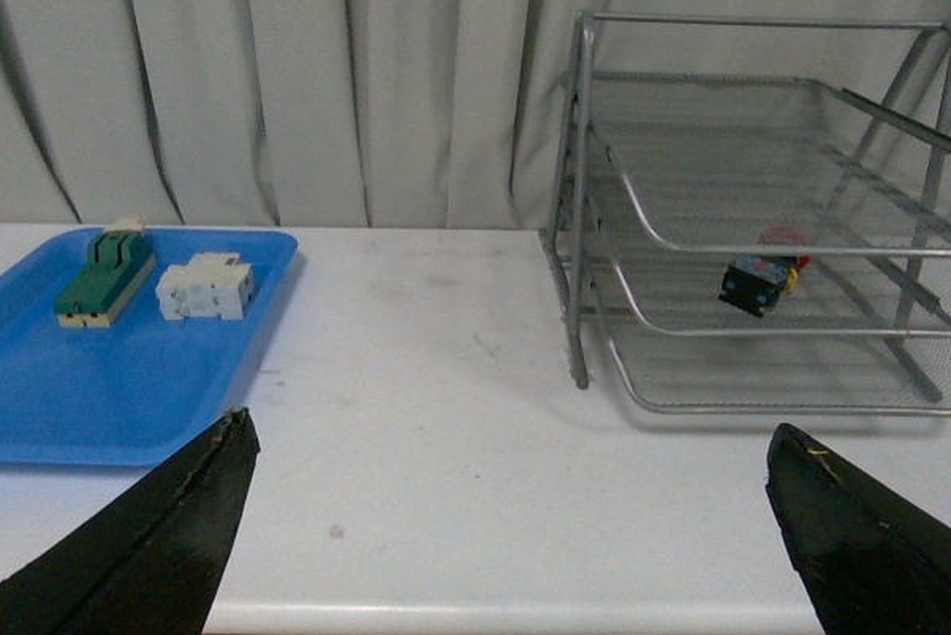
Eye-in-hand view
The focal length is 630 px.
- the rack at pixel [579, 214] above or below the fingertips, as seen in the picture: above
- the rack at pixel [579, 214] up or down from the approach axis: down
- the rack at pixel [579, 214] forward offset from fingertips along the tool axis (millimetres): 395
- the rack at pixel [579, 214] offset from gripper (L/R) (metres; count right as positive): +0.102
